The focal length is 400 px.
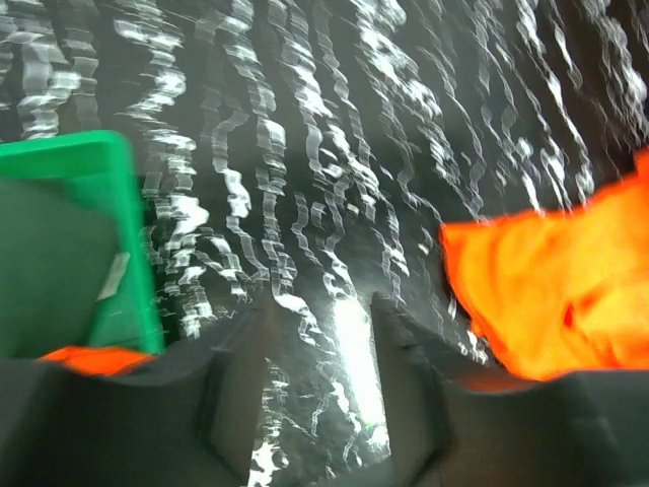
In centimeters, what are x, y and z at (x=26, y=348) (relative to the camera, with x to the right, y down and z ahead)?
(-25.1, 8.5, 32.8)

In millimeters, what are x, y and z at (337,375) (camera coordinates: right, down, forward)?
(11, 130, 400)

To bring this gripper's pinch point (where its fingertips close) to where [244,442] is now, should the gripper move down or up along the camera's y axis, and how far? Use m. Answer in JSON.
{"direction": "down", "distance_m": 0.036}

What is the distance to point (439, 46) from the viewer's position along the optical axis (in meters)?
0.49

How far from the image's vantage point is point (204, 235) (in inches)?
15.82

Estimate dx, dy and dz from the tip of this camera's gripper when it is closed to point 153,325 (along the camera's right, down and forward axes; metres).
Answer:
(-0.144, 0.047, 0.184)

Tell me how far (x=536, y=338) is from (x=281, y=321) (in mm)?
270

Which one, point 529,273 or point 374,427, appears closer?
point 374,427

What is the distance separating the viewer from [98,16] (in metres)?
0.42

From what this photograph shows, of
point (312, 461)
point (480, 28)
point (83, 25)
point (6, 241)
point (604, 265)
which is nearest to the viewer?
point (6, 241)

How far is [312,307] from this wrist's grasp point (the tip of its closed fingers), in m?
0.26

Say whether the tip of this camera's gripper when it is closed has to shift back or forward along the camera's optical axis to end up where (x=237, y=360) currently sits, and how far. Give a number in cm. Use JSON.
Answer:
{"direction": "back", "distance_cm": 4.9}

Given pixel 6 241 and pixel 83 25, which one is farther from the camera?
pixel 83 25

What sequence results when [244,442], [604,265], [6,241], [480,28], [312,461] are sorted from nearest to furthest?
[244,442]
[6,241]
[312,461]
[604,265]
[480,28]

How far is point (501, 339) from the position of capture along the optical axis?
1.333 ft

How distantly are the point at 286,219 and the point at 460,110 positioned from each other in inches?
9.96

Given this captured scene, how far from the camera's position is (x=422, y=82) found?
18.64 inches

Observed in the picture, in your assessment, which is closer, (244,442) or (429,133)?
(244,442)

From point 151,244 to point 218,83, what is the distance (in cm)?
18.9

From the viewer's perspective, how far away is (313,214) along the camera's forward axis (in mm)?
424

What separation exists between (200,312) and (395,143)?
0.926ft

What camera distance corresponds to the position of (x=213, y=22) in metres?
0.44

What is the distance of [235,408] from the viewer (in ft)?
0.33

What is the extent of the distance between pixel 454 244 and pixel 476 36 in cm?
27.8

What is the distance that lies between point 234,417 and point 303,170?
1.162ft

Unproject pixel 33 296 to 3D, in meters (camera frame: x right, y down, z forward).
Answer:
(-0.251, 0.042, 0.336)

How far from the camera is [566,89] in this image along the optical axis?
50.7 centimetres
